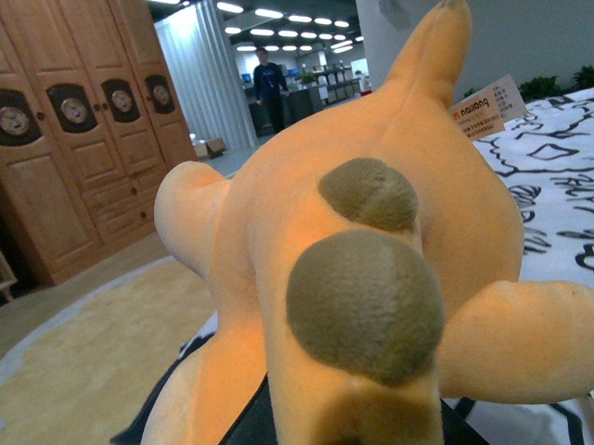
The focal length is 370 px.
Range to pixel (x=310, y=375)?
Roughly 6.3 centimeters from the viewpoint.
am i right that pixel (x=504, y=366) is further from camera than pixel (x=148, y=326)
No
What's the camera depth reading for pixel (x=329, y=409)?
Maybe 6.0 centimeters.
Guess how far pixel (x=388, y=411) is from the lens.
Estimated at 5.9 centimeters.
